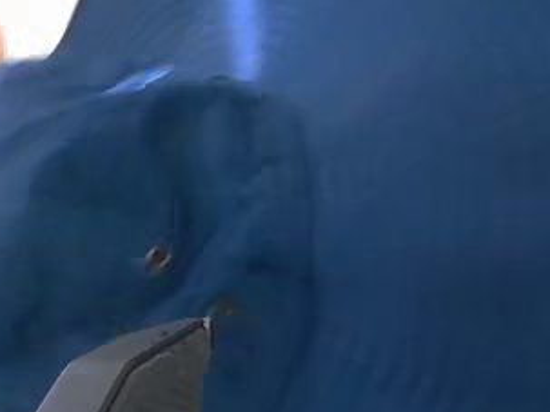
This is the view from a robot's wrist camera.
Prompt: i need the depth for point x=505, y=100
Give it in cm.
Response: 20.5

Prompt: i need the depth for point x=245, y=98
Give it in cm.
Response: 22.2

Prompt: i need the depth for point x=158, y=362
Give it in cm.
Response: 8.3

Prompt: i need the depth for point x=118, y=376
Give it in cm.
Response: 7.5

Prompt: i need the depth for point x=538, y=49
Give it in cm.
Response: 20.6

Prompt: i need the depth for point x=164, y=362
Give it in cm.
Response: 8.4

